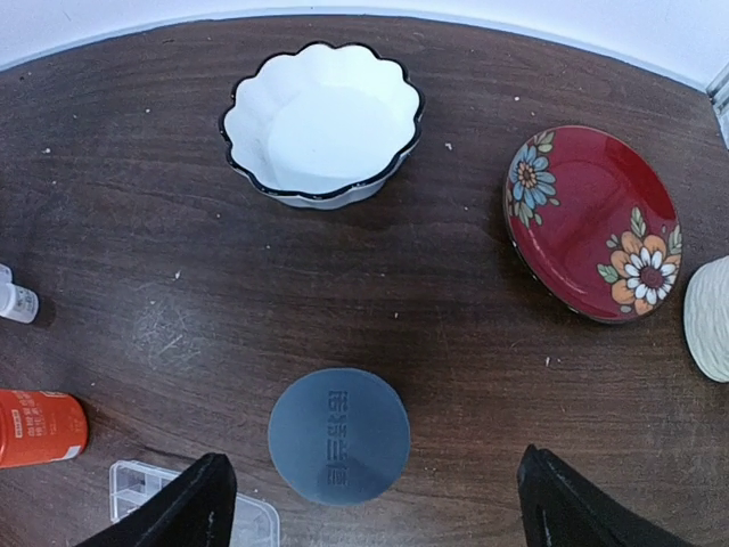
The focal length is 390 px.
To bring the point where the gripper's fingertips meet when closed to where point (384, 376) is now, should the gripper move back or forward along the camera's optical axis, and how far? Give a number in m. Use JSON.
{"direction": "forward", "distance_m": 0.144}

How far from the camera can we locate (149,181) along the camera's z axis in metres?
0.284

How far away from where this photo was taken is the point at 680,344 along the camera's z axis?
232 millimetres

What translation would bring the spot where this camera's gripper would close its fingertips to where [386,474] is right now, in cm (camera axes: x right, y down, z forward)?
(0.4, 1.7, 3.0)

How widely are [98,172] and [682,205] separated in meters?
0.537

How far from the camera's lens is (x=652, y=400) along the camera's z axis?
22.2 cm

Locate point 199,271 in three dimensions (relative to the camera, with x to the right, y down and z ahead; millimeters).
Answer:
(-122, 1, 260)

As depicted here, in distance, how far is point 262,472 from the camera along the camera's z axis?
0.219 meters

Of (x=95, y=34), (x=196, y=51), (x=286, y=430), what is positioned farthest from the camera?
(x=95, y=34)

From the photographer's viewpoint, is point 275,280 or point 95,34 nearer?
point 275,280

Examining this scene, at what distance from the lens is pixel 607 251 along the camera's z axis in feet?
0.814

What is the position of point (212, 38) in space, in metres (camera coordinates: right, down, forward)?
(-0.167, -0.246, 0.336)

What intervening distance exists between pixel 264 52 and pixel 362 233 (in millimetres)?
215

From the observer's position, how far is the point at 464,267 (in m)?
0.256

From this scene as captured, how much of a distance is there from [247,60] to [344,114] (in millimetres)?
132

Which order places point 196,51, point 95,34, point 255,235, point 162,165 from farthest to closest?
point 95,34 → point 196,51 → point 162,165 → point 255,235

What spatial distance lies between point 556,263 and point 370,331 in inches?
5.31

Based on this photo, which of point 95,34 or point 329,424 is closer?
point 329,424

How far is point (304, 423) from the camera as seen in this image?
128mm

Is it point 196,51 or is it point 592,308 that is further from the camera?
point 196,51

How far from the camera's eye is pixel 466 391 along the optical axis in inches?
9.13

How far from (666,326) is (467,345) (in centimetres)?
16.8

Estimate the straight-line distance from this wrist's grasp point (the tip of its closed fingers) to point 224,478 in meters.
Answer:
0.042

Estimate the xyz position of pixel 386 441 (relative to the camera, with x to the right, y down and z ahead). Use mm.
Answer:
(6, 59, 126)

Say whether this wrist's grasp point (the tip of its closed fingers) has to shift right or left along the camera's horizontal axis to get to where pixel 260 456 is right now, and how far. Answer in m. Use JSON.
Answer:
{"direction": "left", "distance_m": 0.072}

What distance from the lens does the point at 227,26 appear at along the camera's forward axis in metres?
0.341

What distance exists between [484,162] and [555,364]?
0.513ft
